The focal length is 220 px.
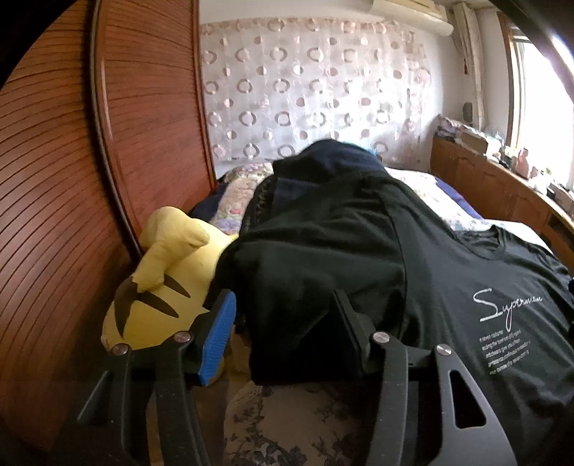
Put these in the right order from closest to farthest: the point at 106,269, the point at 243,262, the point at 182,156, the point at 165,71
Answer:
the point at 243,262 → the point at 106,269 → the point at 165,71 → the point at 182,156

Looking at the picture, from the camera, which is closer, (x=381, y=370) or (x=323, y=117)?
(x=381, y=370)

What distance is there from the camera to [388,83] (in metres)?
1.403

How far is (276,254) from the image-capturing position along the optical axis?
0.138 m

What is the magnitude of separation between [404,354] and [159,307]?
33.2 cm

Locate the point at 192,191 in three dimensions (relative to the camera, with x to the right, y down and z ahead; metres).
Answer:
(-0.386, -0.216, 0.887)

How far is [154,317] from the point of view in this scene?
277 mm

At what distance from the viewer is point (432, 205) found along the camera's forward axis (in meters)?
0.920

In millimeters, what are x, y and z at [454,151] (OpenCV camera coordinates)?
(1542, -807, 1410)

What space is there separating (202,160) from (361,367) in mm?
1107

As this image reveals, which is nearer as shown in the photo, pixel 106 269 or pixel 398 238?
pixel 398 238

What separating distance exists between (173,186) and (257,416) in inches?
30.80

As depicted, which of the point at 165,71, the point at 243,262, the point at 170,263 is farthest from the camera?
the point at 165,71

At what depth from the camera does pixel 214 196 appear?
928 millimetres

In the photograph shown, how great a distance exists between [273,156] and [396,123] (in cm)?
120.2

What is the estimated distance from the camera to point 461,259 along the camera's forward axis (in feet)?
0.600

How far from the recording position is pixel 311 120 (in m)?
1.705

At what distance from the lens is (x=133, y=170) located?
47.9 centimetres

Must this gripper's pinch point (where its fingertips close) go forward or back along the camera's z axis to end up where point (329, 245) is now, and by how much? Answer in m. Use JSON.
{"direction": "forward", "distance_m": 0.023}

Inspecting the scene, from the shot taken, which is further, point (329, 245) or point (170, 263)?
point (170, 263)

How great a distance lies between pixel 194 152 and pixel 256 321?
965mm

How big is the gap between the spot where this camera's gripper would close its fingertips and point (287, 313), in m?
0.014

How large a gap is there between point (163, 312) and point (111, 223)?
0.311m

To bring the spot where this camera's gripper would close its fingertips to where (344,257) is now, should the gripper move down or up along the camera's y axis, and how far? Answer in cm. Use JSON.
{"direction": "up", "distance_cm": 2.4}

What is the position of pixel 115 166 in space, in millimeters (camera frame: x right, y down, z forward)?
(-396, -179, 395)

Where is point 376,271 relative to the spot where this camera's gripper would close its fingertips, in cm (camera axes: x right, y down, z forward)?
(6.2, -1.5, 0.4)

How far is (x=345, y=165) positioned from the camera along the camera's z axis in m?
0.246
